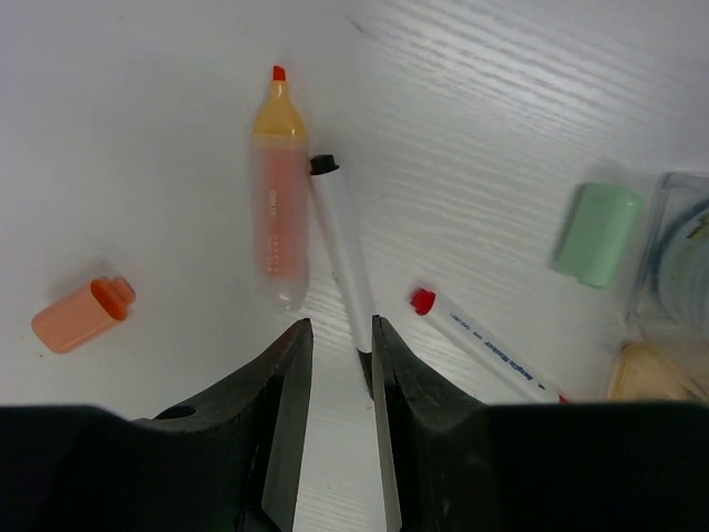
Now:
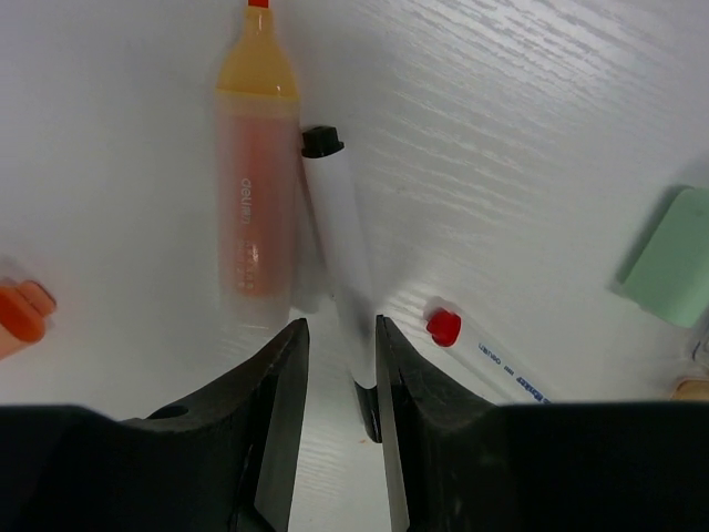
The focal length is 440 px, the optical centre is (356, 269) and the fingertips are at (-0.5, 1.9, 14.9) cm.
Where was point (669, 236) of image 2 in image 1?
[582, 220]
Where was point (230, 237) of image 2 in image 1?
[262, 233]
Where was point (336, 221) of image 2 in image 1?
[335, 218]
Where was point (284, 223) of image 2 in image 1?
[299, 222]
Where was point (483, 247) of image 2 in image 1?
[446, 237]
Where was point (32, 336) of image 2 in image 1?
[119, 317]
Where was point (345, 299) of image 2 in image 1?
[345, 282]
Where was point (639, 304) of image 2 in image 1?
[576, 278]
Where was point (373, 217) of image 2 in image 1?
[363, 218]
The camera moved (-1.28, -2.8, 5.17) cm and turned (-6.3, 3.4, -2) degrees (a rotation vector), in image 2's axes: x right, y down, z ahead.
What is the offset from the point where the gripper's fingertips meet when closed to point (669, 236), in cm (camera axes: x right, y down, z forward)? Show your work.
In image 1: (582, 220)
Lens distortion: small
With the camera's turn undone = (582, 220) rotated by (6.3, -3.4, 2) degrees = (556, 180)
Shift in x = 556 - 669 = -113 px
Pixels from centre = 556 - 356 = 200 px
Depth = (focal length × move right - pixels from centre × move ahead) / shift = (440 × (-1.28) - 200 × 5.17) / (-113) = (-563.2 - 1034) / (-113) = -1597.2 / (-113) = 14.1 cm
Right of the camera ≈ 10.2 cm
Down from the camera ≈ -1.1 cm
Offset = (right, down, depth) - fingertips = (10.2, -1.1, 14.1) - (-0.5, 1.9, 14.9) = (10.7, -3.0, -0.8) cm
Between the fingers? no
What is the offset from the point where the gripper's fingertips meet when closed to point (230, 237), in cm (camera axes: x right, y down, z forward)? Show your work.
In image 1: (262, 233)
Lens distortion: small
With the camera's turn undone = (262, 233) rotated by (6.3, -3.4, 2) degrees = (235, 179)
Shift in y = 179 - 237 = -58 px
Pixels from centre = 179 - 269 = -90 px
Depth = (focal length × move down - pixels from centre × move ahead) / shift = (440 × (-2.8) - (-90) × 5.17) / (-58) = (-1232 - (-465.3)) / (-58) = -766.7 / (-58) = 13.2 cm
Right of the camera = (x - centre x) × depth / focal length = (230 - 356) × 13.2 / 440 = -3.8 cm
Down from the camera = (y - centre y) × depth / focal length = (237 - 269) × 13.2 / 440 = -1.0 cm
Offset = (right, down, depth) - fingertips = (-3.8, -1.0, 13.2) - (-0.5, 1.9, 14.9) = (-3.3, -2.9, -1.7) cm
Between the fingers? no
